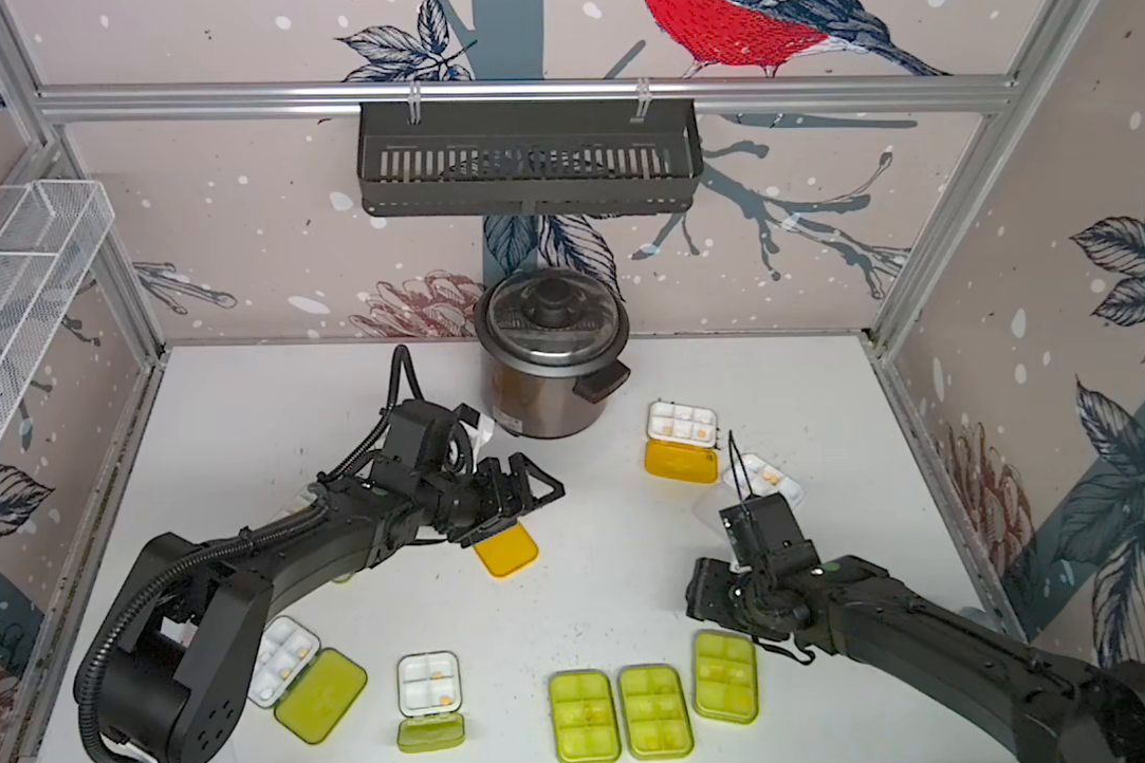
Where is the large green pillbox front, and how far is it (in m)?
(656, 706), 0.858 m
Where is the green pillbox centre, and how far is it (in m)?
(584, 713), 0.855 m
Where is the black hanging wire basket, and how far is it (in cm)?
(644, 156), 95.8 cm
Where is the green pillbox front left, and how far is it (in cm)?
(311, 686), 88.4 cm
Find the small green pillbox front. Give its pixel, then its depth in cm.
(430, 686), 87.6 cm
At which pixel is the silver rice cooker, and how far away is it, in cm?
(550, 338), 98.3 cm
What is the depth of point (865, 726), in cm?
87.1
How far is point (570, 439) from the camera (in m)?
1.091
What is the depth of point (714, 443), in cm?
109.7
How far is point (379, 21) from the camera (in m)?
0.907
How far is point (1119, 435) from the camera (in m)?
0.774
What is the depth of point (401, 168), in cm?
95.3
